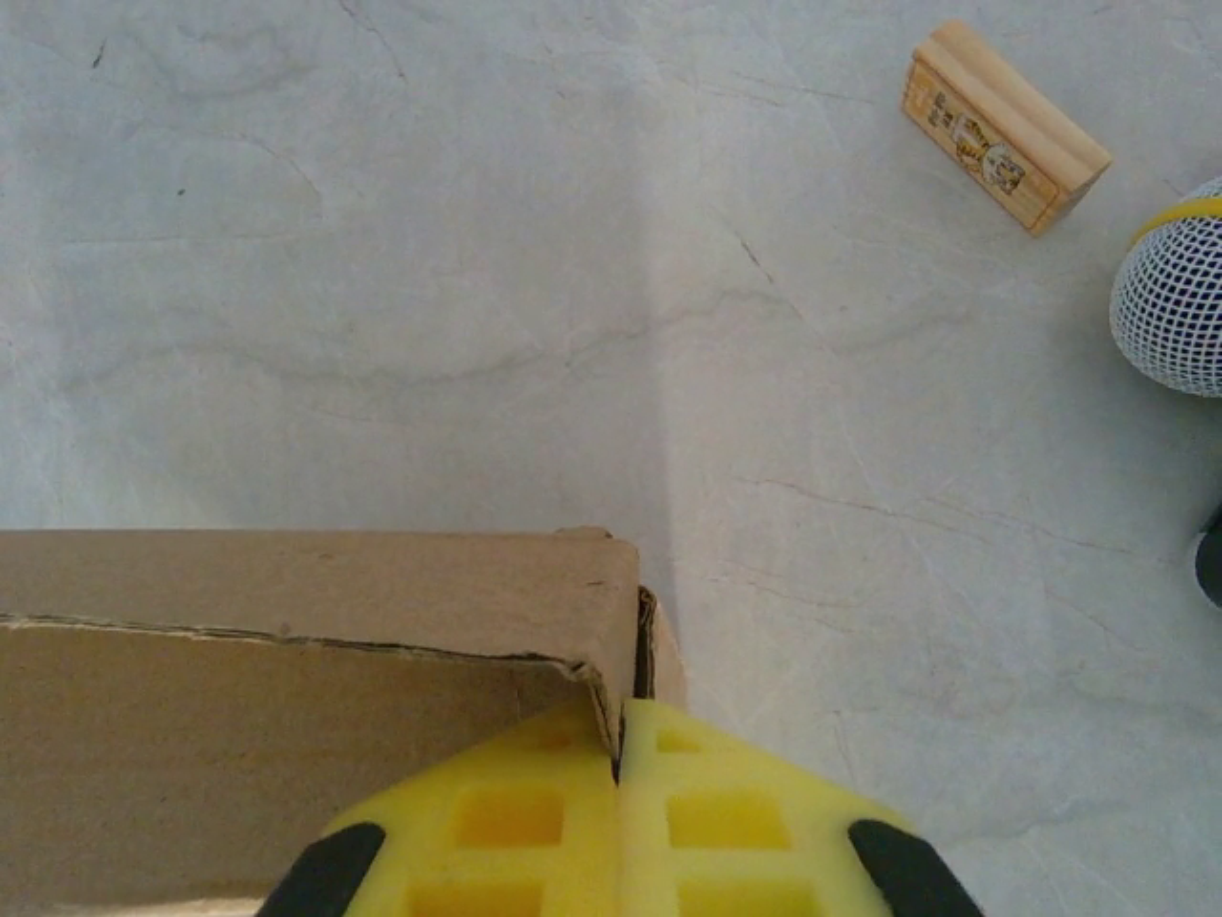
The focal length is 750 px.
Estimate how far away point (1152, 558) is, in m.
0.204
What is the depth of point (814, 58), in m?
0.245
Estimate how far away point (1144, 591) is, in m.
0.203
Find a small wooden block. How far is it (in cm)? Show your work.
Location: (969, 100)
Edge pixels: (916, 49), (1078, 201)
Size in the image = sqrt((1078 - 916)**2 + (201 - 49)**2) = 222 px
Physical size ~ 6.1 cm
Depth = focal length * physical size / size in the image = 750 * 6.1 / 222 = 20.6 cm
